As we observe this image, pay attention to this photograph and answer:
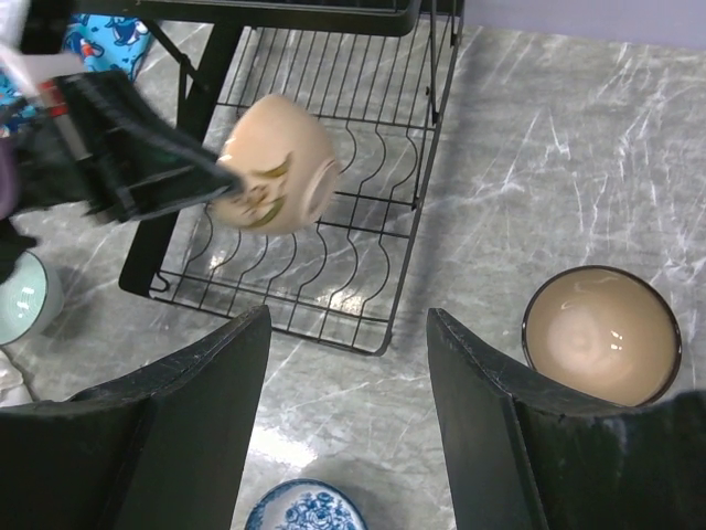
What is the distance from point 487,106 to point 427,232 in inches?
6.45

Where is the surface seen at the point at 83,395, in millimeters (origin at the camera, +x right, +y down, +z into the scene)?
(-50, 24, 77)

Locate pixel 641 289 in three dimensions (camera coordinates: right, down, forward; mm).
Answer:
(236, 23, 362)

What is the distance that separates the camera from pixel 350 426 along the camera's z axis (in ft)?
1.454

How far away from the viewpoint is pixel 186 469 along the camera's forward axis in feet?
0.266

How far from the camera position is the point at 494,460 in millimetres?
72

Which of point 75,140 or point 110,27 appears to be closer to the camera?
point 75,140

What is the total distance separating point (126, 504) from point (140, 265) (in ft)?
1.481

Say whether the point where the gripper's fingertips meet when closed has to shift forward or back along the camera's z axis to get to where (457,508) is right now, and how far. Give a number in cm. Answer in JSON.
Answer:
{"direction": "back", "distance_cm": 4.8}

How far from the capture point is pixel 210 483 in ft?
0.305

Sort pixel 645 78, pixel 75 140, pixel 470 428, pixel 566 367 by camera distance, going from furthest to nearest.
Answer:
pixel 645 78
pixel 566 367
pixel 75 140
pixel 470 428

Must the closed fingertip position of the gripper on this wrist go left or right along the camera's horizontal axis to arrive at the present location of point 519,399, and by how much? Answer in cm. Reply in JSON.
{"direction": "right", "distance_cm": 3.1}

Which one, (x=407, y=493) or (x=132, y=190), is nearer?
(x=132, y=190)

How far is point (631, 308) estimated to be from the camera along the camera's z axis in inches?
14.77

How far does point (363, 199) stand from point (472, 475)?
426 mm

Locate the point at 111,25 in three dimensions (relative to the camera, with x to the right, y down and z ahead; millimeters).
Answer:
(-357, -339, 614)

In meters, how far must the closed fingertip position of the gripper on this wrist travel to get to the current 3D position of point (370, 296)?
0.322

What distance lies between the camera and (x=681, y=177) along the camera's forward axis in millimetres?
439

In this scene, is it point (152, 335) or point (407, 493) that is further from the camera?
point (152, 335)

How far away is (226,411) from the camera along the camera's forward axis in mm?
103

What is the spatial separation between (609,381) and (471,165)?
0.256 metres

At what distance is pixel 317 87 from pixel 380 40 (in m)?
0.099

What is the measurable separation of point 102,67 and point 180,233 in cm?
26.6

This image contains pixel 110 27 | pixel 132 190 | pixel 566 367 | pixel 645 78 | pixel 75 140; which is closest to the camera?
pixel 75 140

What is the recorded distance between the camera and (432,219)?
1.563 ft

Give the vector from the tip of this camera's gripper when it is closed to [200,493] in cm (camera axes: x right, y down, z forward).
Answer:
(-2.7, 2.8, -6.2)

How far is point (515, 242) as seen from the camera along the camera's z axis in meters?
0.454
